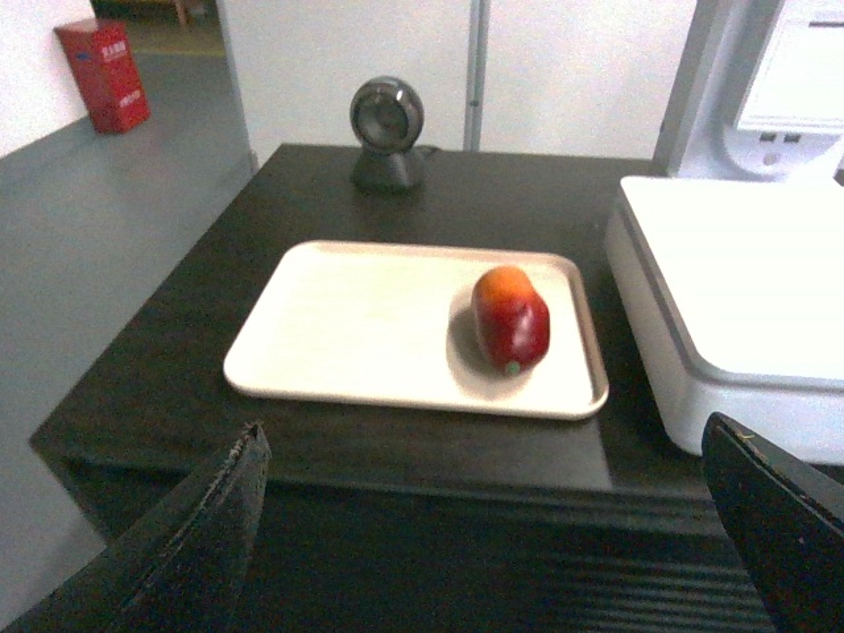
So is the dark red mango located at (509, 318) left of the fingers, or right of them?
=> It's right for the dark red mango located at (509, 318).
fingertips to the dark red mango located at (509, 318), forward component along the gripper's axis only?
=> Something like 27.4 cm.
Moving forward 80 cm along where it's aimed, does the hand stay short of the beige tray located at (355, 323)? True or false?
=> false
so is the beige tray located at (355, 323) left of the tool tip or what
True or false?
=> true
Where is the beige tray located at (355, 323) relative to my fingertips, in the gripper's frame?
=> The TCP reaches the beige tray located at (355, 323) after a tool-frame translation of 7.7 cm left, 17.0 cm down and 33.7 cm forward.
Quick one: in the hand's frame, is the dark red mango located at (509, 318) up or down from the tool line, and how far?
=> The TCP, moving up or down in the tool frame to center on the dark red mango located at (509, 318), needs to go 12.9 cm down.
